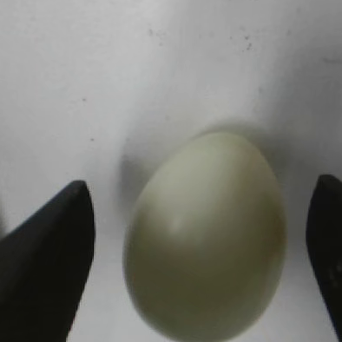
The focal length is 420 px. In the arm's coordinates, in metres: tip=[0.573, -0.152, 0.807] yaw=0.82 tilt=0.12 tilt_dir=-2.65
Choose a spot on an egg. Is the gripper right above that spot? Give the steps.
Egg: at (205, 235)
Going straight down, the gripper lands at: (202, 214)
Error right in the image ≈ 0.002 m
Error up in the image ≈ 0.003 m
Image right, in the arm's axes = (cos(yaw), sin(yaw)) = (cos(0.82), sin(0.82)) = (0.682, 0.731)
Image up, in the arm's axes = (-sin(yaw), cos(yaw)) = (-0.731, 0.682)
Move = error right × image right + error up × image up = 0.002 × (0.682, 0.731) + 0.003 × (-0.731, 0.682) = (-0.001, 0.004) m
New position = tip + move = (0.573, -0.152) + (-0.001, 0.004) = (0.572, -0.148) m
Distance to move = √((-0.001)² + 0.004²) = 0.004 m
Lined up (within 0.02 m)? 0.004 < 0.02, so yes
